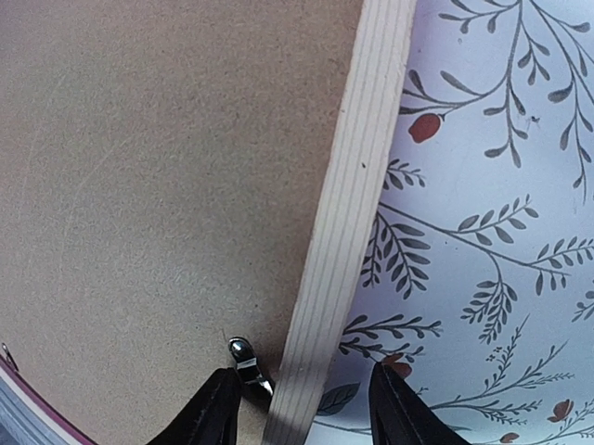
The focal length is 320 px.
Operator: Does the point at 344,219 lie farther from the camera than the point at 182,115? Reply YES or NO.
Robot: NO
Operator: The point at 361,348 is how far from the camera, in cm?
Robot: 9.9
Operator: depth from camera for the point at 122,200
Measure in cm.
Robot: 11.2
Operator: Taking the point at 194,206 as the closer one, how much farther is the point at 37,235, in cm?
Robot: 2.5
Operator: How far is the point at 194,206 from the point at 344,219, in cm?
Robot: 5.4
Operator: Let me know the depth of the point at 431,287. Measure in cm.
Robot: 9.2
Operator: Measure the point at 431,287 to the point at 361,348, straight line. Measure in cm.
Robot: 3.0
Operator: If you measured straight from the point at 122,200 to the point at 37,235 with a ruler, what would you get, in cm?
Robot: 7.4
